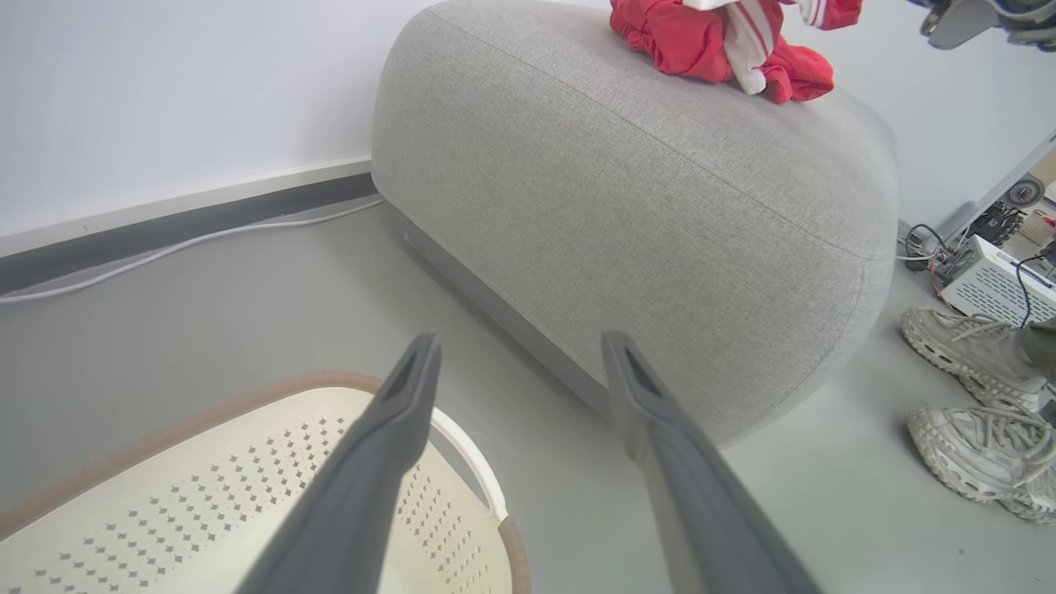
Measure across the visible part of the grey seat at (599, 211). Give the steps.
Physical size ≈ 52.8 cm
Edge pixels: (375, 136), (880, 306)
Apparent size = √((880 - 375)² + (306 - 136)²) = 533 px
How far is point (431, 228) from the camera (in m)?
0.476
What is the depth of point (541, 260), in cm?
38.9
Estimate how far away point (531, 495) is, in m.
0.424
